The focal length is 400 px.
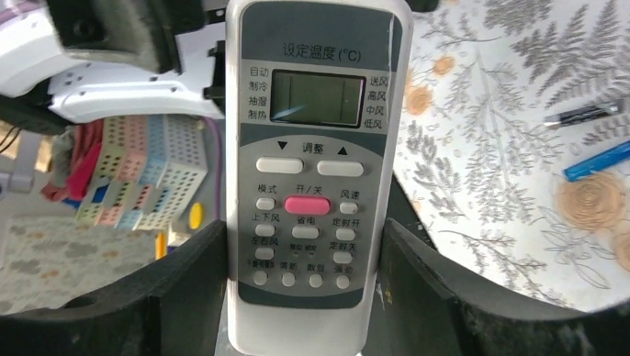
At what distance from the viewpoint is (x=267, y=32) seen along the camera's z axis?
0.109m

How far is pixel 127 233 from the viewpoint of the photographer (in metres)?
2.266

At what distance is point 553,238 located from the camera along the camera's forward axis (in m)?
0.271

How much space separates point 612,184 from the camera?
0.824 ft

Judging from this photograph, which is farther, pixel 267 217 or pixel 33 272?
pixel 33 272

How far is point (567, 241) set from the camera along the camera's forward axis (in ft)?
0.868

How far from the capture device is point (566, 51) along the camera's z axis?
0.288m

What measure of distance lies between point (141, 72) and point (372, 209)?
0.379 m

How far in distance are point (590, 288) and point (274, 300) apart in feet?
0.717

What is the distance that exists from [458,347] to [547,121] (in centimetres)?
26.3

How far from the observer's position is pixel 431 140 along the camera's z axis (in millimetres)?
367

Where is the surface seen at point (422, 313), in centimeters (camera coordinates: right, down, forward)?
(2.4, 3.0, 9.0)

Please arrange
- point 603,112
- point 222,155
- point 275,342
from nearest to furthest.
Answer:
point 275,342
point 603,112
point 222,155

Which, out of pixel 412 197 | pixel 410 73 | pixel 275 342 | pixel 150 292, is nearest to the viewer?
pixel 150 292

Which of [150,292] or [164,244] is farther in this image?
[164,244]

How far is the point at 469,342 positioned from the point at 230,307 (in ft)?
0.312

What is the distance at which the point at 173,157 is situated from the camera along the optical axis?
72.1cm

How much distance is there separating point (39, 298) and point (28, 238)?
349 mm

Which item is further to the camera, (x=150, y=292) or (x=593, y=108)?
(x=593, y=108)

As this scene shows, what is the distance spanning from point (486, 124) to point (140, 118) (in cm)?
61.9

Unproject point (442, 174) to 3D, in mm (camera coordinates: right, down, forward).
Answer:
(111, -3, 351)

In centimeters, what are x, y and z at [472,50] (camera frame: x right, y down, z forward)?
(13.8, -11.2, 35.0)

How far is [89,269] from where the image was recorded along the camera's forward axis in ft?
6.654
